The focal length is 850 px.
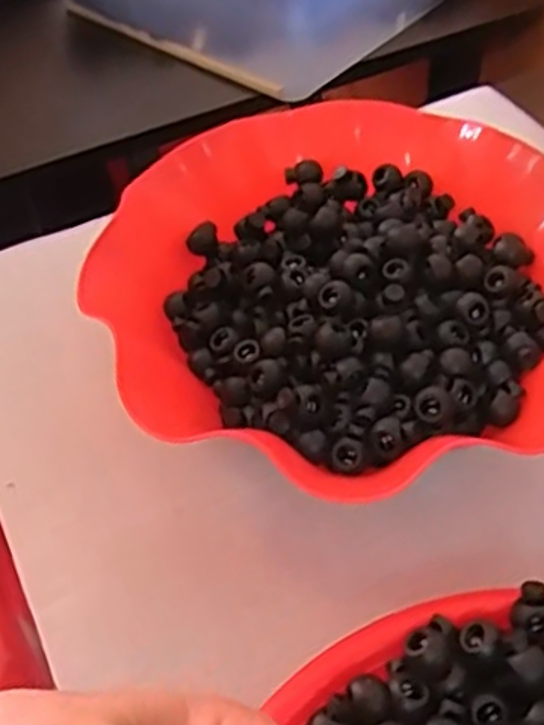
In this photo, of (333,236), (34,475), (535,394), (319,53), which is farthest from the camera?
(319,53)

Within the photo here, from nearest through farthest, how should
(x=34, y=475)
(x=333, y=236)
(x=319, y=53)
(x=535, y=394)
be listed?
(x=535, y=394)
(x=34, y=475)
(x=333, y=236)
(x=319, y=53)

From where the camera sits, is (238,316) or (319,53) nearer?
(238,316)

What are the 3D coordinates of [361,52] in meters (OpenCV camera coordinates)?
(0.067, -0.231, 0.623)

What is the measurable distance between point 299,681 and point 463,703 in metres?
0.054

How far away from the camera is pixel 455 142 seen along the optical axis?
0.431m

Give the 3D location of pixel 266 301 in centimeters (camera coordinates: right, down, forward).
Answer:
(-0.2, -2.8, 38.7)

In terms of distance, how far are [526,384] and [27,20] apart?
54.1 centimetres

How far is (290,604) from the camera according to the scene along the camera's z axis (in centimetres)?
34.3

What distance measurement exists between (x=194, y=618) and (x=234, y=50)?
44.2 cm

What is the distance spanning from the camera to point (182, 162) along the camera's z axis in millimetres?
429

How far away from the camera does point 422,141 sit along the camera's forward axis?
43.6 centimetres

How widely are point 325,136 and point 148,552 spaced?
0.232 m

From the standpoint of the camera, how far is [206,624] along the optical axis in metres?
0.343

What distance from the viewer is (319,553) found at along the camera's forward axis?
34.9 cm

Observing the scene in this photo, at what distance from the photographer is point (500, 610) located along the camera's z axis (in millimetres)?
304

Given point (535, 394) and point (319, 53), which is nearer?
point (535, 394)

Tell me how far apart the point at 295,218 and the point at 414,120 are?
8.2 cm

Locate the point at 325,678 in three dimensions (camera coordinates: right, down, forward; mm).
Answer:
(18, 106, 292)

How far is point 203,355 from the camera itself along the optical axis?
0.387 m

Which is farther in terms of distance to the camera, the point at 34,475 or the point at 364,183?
the point at 364,183

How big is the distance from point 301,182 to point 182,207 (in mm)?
66

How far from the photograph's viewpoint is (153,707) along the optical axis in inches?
8.83
